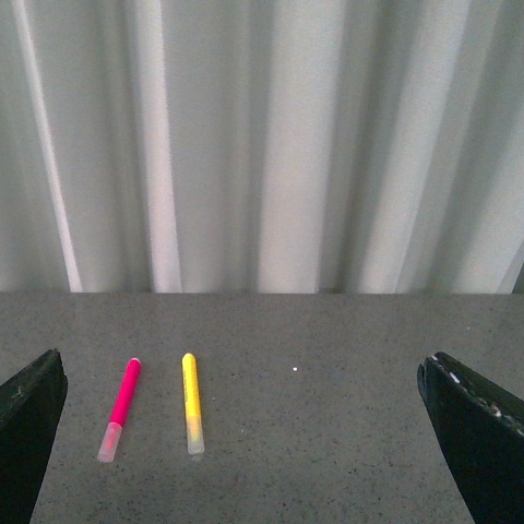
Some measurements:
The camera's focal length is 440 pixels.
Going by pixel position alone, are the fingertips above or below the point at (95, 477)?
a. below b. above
b.
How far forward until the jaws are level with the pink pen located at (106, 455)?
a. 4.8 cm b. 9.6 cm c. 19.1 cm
c.
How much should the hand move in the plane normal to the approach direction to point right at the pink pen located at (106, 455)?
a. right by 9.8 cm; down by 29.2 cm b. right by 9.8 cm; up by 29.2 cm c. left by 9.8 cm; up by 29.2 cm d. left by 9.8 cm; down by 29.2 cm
d.
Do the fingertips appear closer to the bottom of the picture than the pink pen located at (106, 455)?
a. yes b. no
b.
